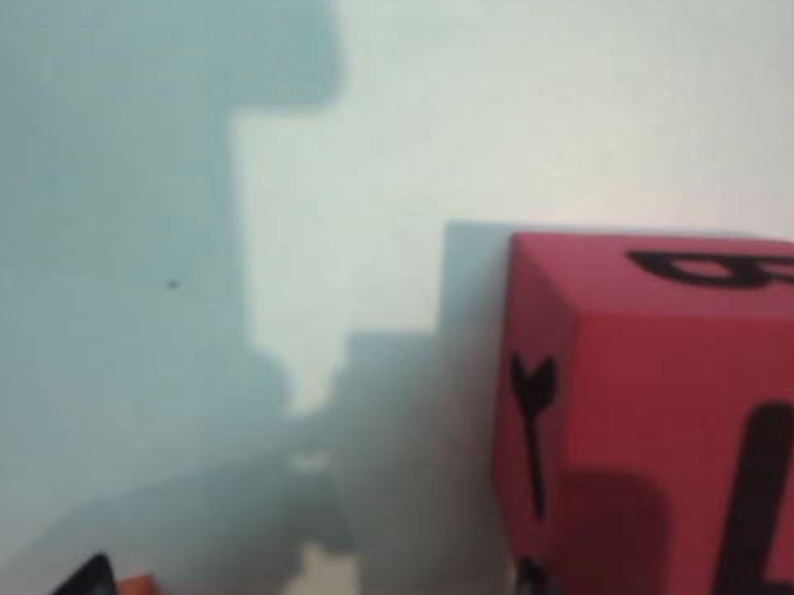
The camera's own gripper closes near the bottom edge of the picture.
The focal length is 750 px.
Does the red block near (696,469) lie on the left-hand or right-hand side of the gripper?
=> Right.
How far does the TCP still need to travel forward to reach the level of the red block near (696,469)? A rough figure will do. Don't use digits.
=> One centimetre.
